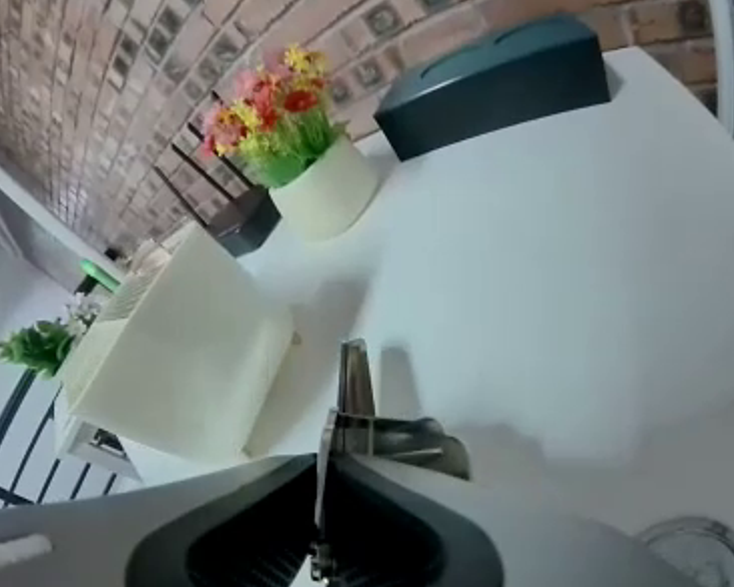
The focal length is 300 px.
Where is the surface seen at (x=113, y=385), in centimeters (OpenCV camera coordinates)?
(-13.4, 4.8, 12.3)

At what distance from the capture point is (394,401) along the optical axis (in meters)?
0.17

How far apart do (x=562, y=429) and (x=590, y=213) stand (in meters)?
0.14

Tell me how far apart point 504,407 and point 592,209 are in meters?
0.14

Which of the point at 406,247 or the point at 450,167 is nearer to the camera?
the point at 406,247

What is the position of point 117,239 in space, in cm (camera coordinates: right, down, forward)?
(-126.9, -29.9, 124.2)

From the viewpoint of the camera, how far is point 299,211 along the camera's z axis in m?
0.32

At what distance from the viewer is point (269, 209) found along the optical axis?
0.47 metres

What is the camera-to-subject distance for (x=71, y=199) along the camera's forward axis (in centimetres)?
104.5

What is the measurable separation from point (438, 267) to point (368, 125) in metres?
0.38

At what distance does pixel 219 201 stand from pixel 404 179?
0.64 meters

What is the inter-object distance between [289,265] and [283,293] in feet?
0.15

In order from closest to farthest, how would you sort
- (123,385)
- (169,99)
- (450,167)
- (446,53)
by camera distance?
(123,385), (450,167), (446,53), (169,99)

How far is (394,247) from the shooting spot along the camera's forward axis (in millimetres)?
263

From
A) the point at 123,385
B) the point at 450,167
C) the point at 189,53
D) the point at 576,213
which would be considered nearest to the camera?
the point at 123,385

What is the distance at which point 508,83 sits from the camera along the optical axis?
0.796 feet

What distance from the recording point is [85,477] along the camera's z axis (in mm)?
1281

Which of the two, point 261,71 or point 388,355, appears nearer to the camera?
point 388,355

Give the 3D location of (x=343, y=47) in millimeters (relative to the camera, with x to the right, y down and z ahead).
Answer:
(-25, -365, 380)

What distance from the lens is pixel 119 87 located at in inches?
19.81

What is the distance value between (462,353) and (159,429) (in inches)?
7.29

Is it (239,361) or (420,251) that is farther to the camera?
(420,251)

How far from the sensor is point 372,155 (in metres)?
0.42
